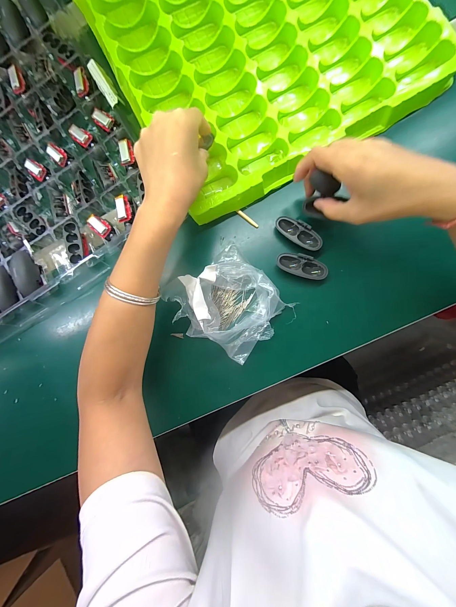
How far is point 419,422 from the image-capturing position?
680 millimetres

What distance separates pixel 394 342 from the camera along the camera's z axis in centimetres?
100.3

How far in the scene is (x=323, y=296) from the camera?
12.15 inches

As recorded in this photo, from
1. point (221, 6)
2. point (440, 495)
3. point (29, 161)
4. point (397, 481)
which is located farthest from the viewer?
point (29, 161)

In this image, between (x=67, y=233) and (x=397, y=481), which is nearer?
(x=397, y=481)

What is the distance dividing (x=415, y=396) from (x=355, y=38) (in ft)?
3.127

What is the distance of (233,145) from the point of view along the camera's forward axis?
306 millimetres

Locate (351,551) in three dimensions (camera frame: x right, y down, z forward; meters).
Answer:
(0.090, 0.181, 0.159)

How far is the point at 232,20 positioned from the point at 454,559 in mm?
558

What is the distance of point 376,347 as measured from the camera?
100.6cm

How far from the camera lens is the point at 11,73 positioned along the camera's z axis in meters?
0.339

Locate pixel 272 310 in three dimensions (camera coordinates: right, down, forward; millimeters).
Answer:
(60, 9, 294)

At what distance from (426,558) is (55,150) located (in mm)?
591

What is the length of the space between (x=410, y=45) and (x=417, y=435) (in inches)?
35.80

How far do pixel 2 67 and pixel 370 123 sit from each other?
55.8 cm

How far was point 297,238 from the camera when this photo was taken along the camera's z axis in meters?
0.295

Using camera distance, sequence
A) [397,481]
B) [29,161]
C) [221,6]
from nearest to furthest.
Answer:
[397,481] → [221,6] → [29,161]

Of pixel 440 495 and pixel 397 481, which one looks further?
pixel 397 481

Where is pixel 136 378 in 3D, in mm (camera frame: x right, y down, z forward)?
(-108, 88, 257)

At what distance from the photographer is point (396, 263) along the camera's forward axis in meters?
0.296

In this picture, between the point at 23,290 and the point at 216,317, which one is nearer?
the point at 216,317

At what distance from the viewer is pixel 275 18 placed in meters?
0.297

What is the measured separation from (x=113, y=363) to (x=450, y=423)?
3.184 ft
